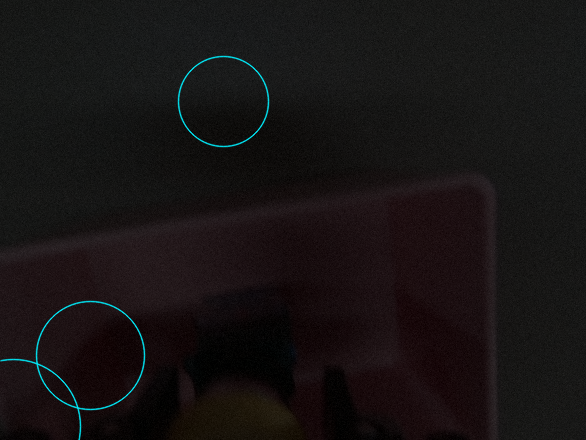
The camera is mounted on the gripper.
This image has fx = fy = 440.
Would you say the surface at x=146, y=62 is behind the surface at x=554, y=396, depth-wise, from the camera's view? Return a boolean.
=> false
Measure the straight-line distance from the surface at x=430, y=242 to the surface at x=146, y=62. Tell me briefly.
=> Best guess: 12.7 centimeters.
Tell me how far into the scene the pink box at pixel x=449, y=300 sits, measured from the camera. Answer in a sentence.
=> I'd say 15.7 centimeters.
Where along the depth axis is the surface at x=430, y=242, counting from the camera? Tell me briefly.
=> Depth: 16.2 centimeters.
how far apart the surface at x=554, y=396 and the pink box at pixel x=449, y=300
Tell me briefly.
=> Just about 12.2 centimeters.
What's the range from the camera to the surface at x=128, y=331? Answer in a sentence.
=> I'd estimate 18.8 centimeters.
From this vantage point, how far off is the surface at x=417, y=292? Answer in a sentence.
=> Its depth is about 17.9 centimeters.
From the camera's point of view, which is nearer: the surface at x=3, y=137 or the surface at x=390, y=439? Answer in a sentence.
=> The surface at x=390, y=439 is nearer.
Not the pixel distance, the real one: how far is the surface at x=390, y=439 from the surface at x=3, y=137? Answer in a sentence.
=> My estimate is 17.2 centimeters.
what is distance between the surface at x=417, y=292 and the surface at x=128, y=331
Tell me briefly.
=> Around 12.5 centimeters.
